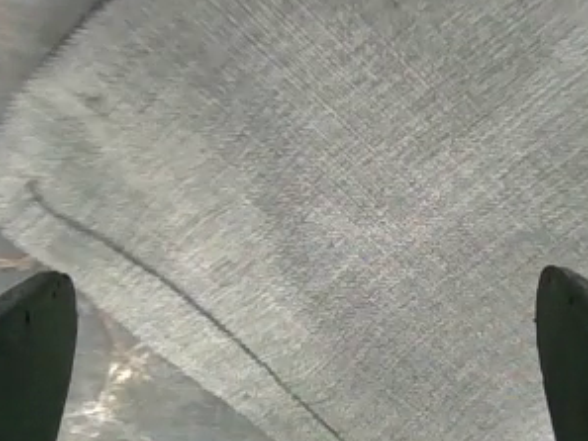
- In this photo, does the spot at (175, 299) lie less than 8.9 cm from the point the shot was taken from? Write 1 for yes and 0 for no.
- 0
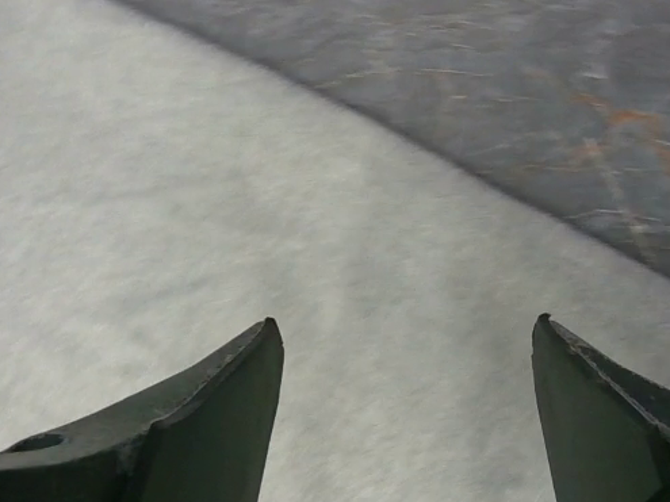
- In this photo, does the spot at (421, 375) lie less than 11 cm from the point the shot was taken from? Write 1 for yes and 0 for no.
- 0
